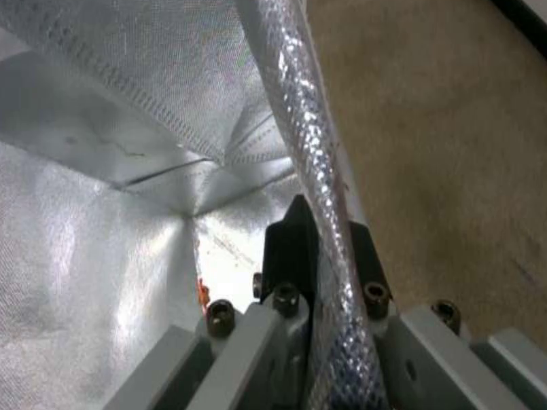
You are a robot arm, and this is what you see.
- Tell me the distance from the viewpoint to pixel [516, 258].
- The range from the camera to pixel [516, 258] is 602 millimeters.
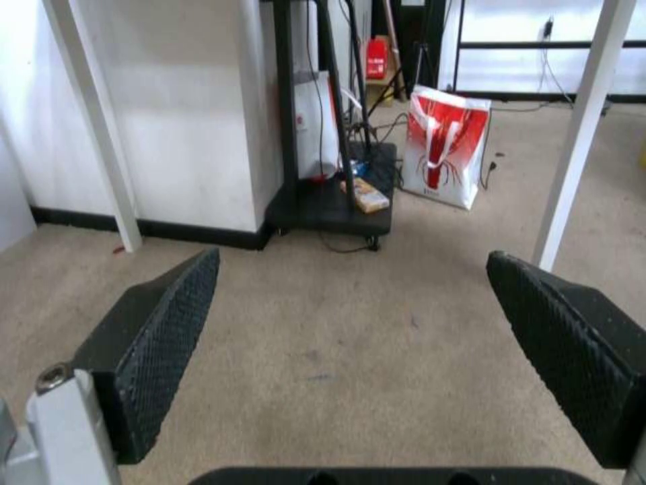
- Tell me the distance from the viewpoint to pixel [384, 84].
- The range from the camera to pixel [384, 84] is 2375 millimeters.
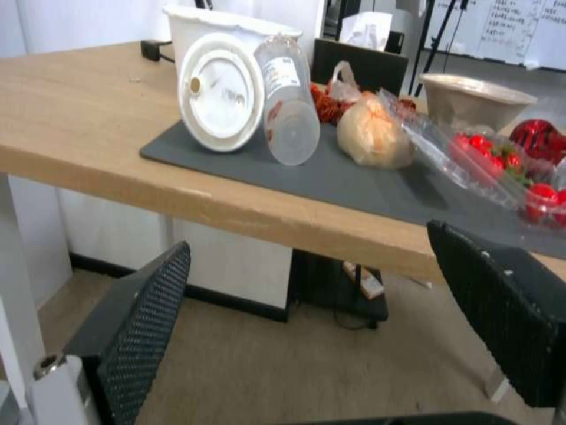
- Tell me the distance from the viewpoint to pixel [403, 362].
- The range from the camera to pixel [403, 362] is 1080 millimeters.
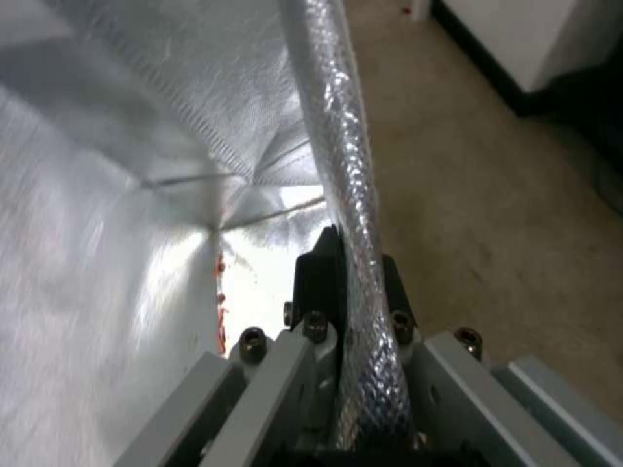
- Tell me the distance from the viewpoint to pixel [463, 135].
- The range from the camera to pixel [463, 135] is 816 millimeters.
